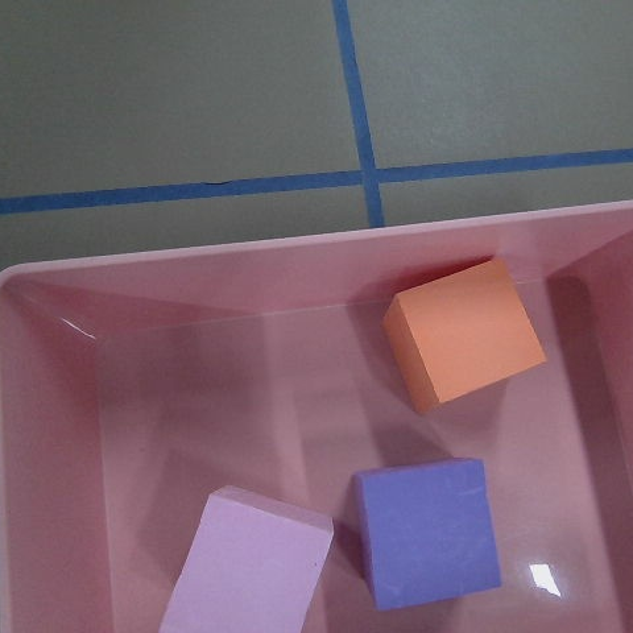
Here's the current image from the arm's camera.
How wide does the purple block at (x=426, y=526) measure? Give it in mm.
63 millimeters
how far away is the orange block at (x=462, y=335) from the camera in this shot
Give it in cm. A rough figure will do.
32 centimeters
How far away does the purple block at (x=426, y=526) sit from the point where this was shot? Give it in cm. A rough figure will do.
30 centimeters
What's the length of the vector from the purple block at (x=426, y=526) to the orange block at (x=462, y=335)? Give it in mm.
97 millimeters
